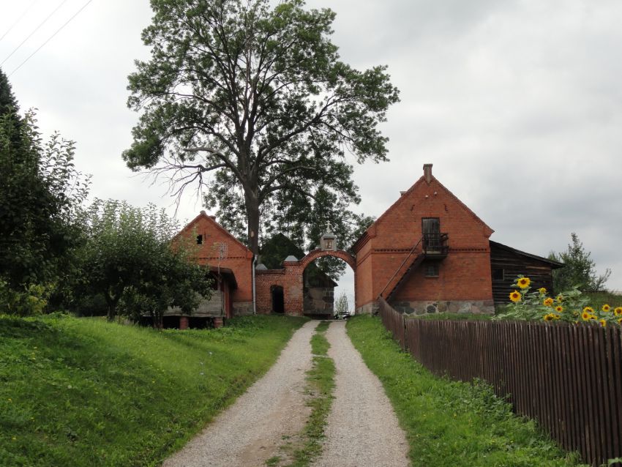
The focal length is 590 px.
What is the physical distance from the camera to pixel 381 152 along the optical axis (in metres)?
34.7

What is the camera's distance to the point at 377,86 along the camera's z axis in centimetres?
3444

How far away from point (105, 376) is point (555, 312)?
7499 mm

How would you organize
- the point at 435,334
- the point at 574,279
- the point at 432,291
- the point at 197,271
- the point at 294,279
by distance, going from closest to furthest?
the point at 435,334 → the point at 197,271 → the point at 432,291 → the point at 294,279 → the point at 574,279

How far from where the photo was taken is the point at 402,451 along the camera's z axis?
27.6 feet

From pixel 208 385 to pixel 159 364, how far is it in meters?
1.12

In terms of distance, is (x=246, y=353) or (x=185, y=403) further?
(x=246, y=353)

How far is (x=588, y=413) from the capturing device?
21.5 feet

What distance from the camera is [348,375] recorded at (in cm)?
1577

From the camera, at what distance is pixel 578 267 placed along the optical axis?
4856cm

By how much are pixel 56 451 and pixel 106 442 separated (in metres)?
1.04

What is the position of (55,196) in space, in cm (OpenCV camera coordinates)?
(-488, -70, 1127)

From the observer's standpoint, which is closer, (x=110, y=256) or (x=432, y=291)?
(x=110, y=256)

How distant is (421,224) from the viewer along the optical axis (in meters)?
33.7

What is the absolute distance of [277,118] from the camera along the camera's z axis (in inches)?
1470

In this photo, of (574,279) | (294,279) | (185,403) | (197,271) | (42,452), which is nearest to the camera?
(42,452)

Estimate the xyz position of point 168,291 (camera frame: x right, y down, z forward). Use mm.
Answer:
(-4644, 1898, 19297)

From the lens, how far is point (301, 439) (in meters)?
9.18

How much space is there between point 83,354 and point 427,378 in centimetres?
739

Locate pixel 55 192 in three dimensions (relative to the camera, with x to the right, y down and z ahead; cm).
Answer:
(-489, -78, 1134)

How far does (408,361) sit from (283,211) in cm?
2748

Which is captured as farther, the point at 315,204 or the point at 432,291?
the point at 315,204

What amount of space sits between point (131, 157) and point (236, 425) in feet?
85.6
